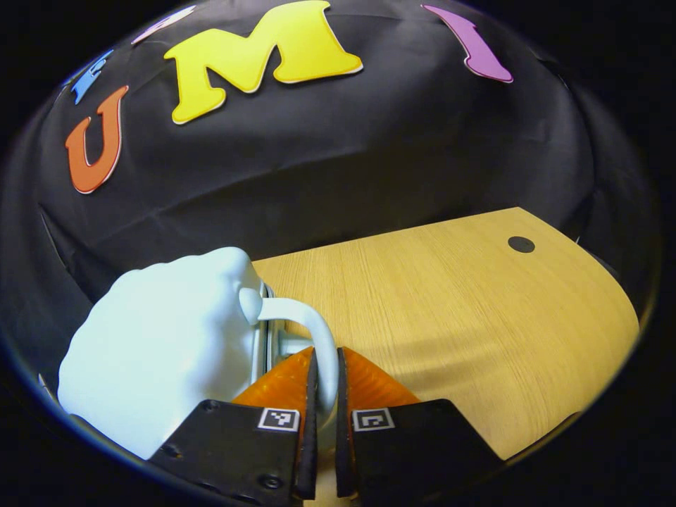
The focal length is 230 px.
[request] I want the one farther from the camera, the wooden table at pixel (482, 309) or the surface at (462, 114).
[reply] The surface at (462, 114) is the more distant one.
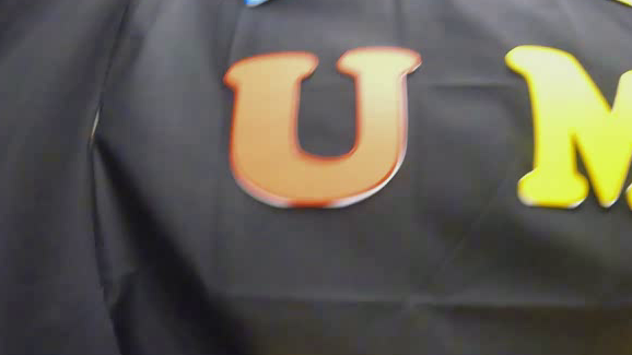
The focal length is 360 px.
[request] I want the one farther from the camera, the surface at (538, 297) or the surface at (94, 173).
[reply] The surface at (94, 173) is the more distant one.
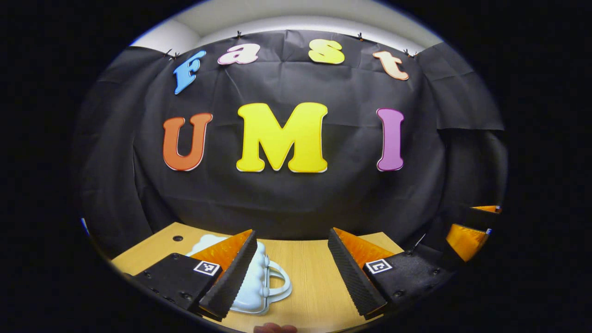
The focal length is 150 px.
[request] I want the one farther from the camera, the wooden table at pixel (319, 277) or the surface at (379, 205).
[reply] The surface at (379, 205) is the more distant one.
